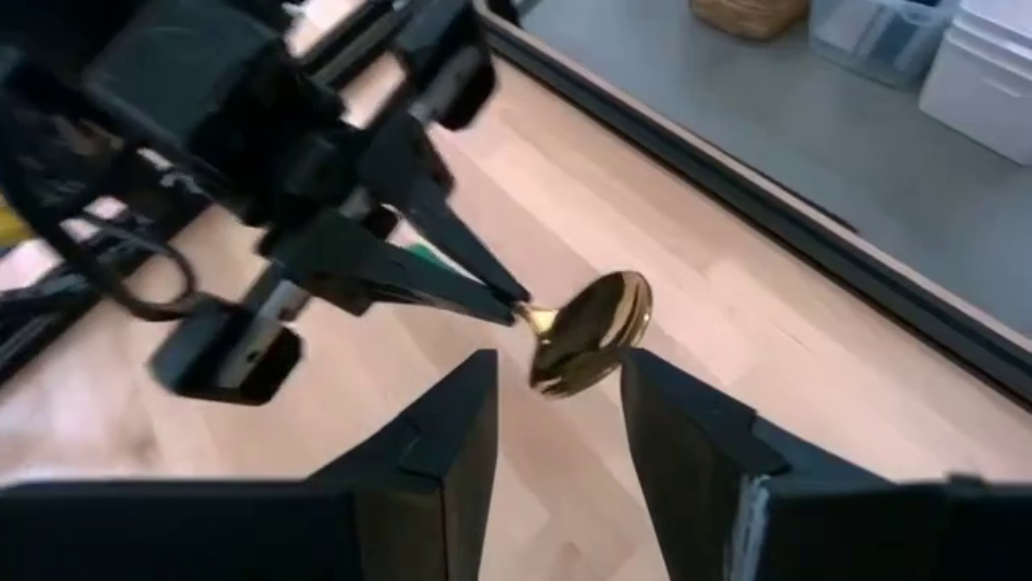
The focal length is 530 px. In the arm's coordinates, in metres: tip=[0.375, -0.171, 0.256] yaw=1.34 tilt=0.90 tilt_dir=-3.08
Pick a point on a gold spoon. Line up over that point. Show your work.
Gold spoon: at (586, 331)
Going straight down, the gripper lands at: (673, 504)
Offset right in the image ≈ -0.002 m
Offset up in the image ≈ 0.025 m
Image right, in the arm's axes = (cos(yaw), sin(yaw)) = (cos(1.34), sin(1.34)) = (0.229, 0.973)
Image up, in the arm's axes = (-sin(yaw), cos(yaw)) = (-0.973, 0.229)
Move = offset right * image right + offset up * image up = -0.002 * (0.229, 0.973) + 0.025 * (-0.973, 0.229) = (-0.025, 0.004) m
Target = tip + move = (0.375, -0.171) + (-0.025, 0.004) = (0.350, -0.167) m
Distance to move = sqrt((-0.025)^2 + 0.004^2) = 0.025 m
Already lined up (within 0.02 m)? 0.025 >= 0.02, so no
